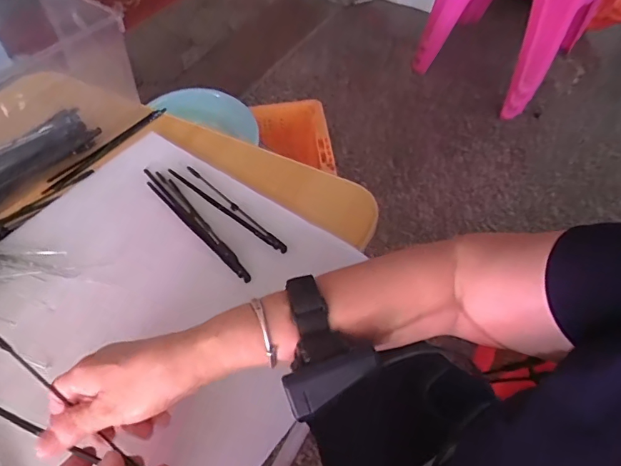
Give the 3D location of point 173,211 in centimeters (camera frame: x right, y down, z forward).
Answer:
(-15.4, -2.4, 52.6)

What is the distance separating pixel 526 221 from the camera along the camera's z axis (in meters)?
1.438

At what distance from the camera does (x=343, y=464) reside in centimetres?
75.1

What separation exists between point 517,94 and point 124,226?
5.024ft

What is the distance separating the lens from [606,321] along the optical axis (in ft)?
0.827

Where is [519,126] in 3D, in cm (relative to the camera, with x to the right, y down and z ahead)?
(76.0, -38.9, 170.2)

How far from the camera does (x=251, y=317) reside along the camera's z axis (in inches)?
13.24

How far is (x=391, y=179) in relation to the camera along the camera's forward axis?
1.572 metres

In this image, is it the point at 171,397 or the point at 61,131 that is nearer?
the point at 171,397

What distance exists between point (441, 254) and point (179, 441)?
0.256m

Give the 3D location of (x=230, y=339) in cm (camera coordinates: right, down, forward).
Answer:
(-5.6, 7.5, 32.9)

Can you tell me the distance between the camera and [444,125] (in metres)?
1.713

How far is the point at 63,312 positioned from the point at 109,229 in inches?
4.11

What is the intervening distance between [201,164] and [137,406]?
1.053ft

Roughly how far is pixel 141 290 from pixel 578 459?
0.395m

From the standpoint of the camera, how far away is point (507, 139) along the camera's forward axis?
5.467 ft

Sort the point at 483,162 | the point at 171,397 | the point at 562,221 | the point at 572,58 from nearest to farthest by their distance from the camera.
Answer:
the point at 171,397 < the point at 562,221 < the point at 483,162 < the point at 572,58

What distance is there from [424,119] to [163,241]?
4.766ft

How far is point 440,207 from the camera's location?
1.480 metres

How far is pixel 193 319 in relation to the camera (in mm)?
458

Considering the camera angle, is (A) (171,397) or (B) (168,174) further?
(B) (168,174)

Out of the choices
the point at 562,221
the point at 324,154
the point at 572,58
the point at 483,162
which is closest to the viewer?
the point at 324,154

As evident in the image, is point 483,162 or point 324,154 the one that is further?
point 483,162
